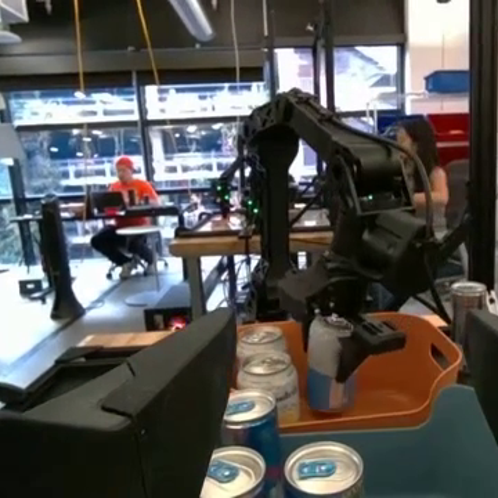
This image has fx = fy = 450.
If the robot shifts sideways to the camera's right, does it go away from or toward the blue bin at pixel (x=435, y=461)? Toward
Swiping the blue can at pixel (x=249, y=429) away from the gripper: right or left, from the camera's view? Left
